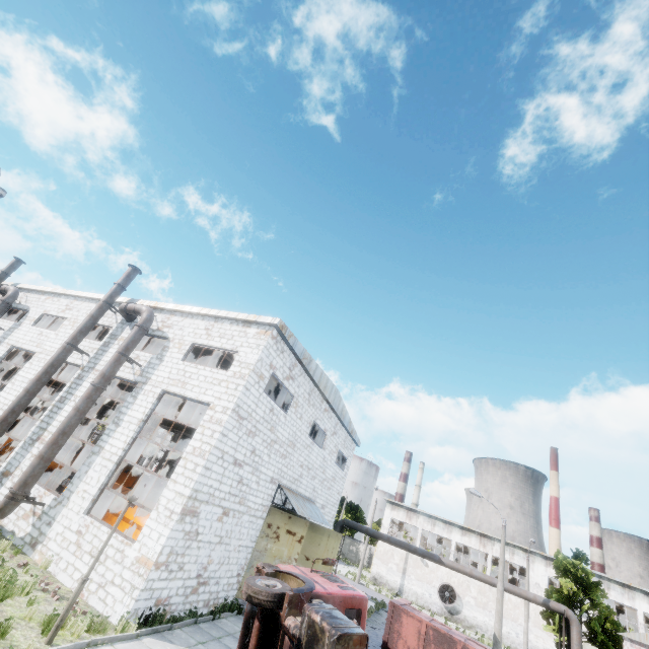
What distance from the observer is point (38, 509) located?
1274cm

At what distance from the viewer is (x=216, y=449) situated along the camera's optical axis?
12.4 meters

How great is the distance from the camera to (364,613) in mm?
9289

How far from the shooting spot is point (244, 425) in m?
13.8

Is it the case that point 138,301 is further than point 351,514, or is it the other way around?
point 351,514

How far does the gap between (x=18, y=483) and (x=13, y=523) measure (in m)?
2.01

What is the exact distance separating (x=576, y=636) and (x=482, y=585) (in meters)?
19.9

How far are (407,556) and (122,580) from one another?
41382 mm

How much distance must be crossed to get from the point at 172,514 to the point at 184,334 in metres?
8.18

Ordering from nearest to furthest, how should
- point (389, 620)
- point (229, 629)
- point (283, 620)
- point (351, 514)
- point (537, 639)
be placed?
point (283, 620) → point (389, 620) → point (229, 629) → point (537, 639) → point (351, 514)

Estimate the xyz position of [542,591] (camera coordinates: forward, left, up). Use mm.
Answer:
(36219, -24278, -29824)

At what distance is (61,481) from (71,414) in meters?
6.97

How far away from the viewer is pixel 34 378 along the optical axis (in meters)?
15.6

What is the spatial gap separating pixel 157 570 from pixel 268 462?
20.1 ft

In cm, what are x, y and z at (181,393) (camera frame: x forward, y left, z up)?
(1412, 625, -302)

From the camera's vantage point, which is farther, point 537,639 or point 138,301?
point 537,639

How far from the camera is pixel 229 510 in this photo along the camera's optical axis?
13602mm

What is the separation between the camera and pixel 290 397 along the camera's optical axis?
57.3 ft

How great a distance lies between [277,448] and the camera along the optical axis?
16.6 m

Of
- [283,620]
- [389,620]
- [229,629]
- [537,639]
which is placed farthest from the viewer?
[537,639]

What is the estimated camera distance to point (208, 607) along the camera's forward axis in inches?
516

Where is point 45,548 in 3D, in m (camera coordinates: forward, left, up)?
(11.72, 10.09, -8.07)
